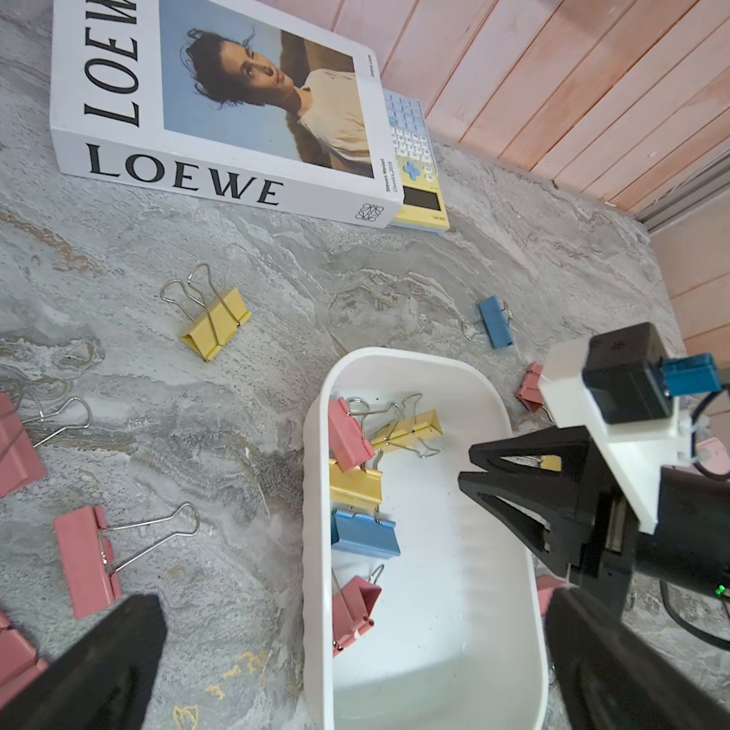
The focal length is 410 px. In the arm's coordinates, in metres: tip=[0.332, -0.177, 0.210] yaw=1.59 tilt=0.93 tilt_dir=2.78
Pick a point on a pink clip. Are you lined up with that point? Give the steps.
Pink clip: at (350, 447)
Spot straight below the gripper: (217, 568)
Offset right in the image ≈ 0.080 m
Offset up in the image ≈ 0.074 m
Image right, in the arm's axes = (cos(yaw), sin(yaw)) = (cos(1.59), sin(1.59)) = (-0.019, 1.000)
Image up, in the arm's axes = (-sin(yaw), cos(yaw)) = (-1.000, -0.019)
Move = offset right × image right + offset up × image up = 0.080 × (-0.019, 1.000) + 0.074 × (-1.000, -0.019) = (-0.076, 0.079) m
Goal = tip + move = (0.332, -0.177) + (-0.076, 0.079) = (0.256, -0.098) m
Length of the move = √((-0.076)² + 0.079²) = 0.110 m
Lined up (within 0.02 m)? 0.110 ≥ 0.02, so no
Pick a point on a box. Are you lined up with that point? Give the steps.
Box: at (216, 100)
Spot straight below the gripper: (217, 568)
Offset right in the image ≈ -0.044 m
Offset up in the image ≈ 0.309 m
Image right, in the arm's axes = (cos(yaw), sin(yaw)) = (cos(1.59), sin(1.59)) = (-0.019, 1.000)
Image up, in the arm's axes = (-sin(yaw), cos(yaw)) = (-1.000, -0.019)
Move = offset right × image right + offset up × image up = -0.044 × (-0.019, 1.000) + 0.309 × (-1.000, -0.019) = (-0.308, -0.050) m
Goal = tip + move = (0.332, -0.177) + (-0.308, -0.050) = (0.024, -0.227) m
Length of the move = √((-0.308)² + (-0.050)²) = 0.312 m
Lined up (within 0.02 m)? 0.312 ≥ 0.02, so no
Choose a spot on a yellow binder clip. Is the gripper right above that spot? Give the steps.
Yellow binder clip: at (221, 320)
Spot straight below the gripper: (217, 568)
Offset right in the image ≈ -0.018 m
Offset up in the image ≈ 0.152 m
Image right, in the arm's axes = (cos(yaw), sin(yaw)) = (cos(1.59), sin(1.59)) = (-0.019, 1.000)
Image up, in the arm's axes = (-sin(yaw), cos(yaw)) = (-1.000, -0.019)
Move = offset right × image right + offset up × image up = -0.018 × (-0.019, 1.000) + 0.152 × (-1.000, -0.019) = (-0.152, -0.021) m
Goal = tip + move = (0.332, -0.177) + (-0.152, -0.021) = (0.180, -0.198) m
Length of the move = √((-0.152)² + (-0.021)²) = 0.153 m
Lined up (within 0.02 m)? 0.153 ≥ 0.02, so no
